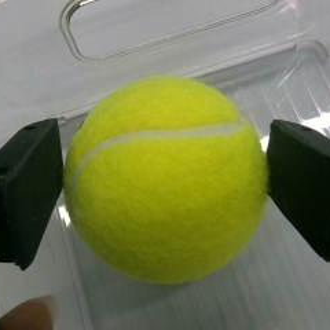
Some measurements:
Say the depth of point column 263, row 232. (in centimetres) 13.1 centimetres.
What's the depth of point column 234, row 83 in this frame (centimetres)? 15.1 centimetres.
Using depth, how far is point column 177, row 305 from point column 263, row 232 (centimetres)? 4.7 centimetres.
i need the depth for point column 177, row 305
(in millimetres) 123 millimetres.
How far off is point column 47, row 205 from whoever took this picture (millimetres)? 88 millimetres.
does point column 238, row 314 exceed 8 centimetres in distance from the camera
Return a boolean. True
